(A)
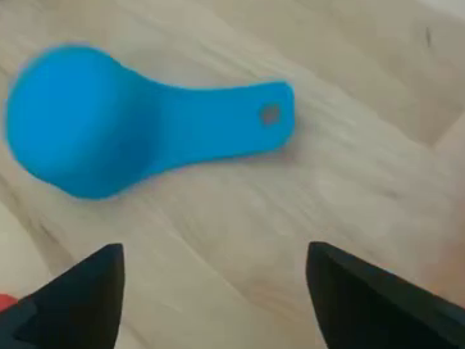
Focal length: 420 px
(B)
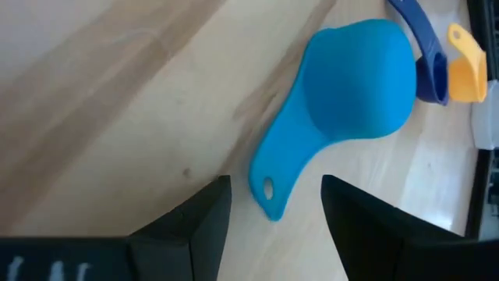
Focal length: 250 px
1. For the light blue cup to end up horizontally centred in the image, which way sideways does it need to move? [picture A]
right
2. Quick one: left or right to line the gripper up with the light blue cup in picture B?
right
